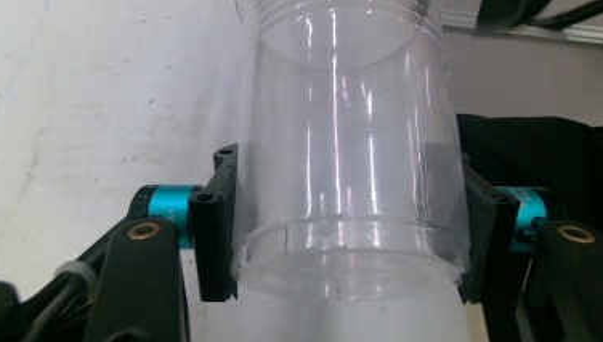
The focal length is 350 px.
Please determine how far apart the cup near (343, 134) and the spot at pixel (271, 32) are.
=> It comes to 3.5 centimetres.
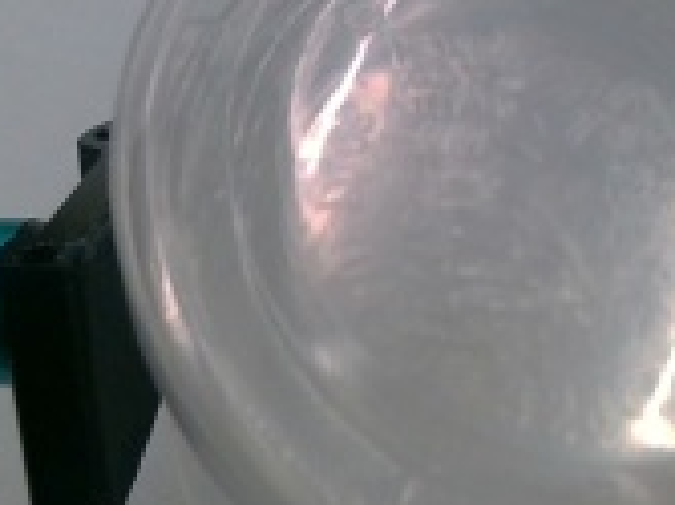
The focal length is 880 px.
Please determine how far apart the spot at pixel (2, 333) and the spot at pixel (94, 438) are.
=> It comes to 1.3 centimetres.
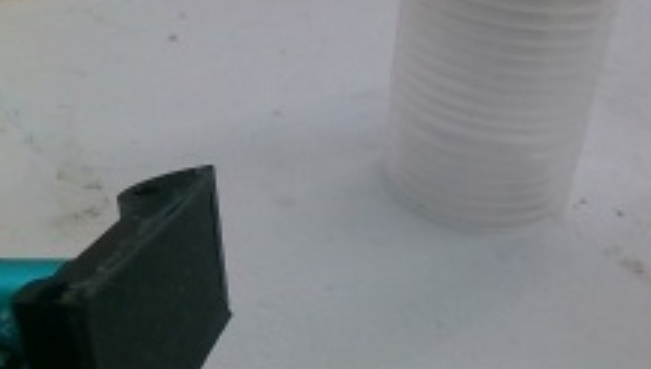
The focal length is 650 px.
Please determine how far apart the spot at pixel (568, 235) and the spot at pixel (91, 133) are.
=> It comes to 18.4 centimetres.
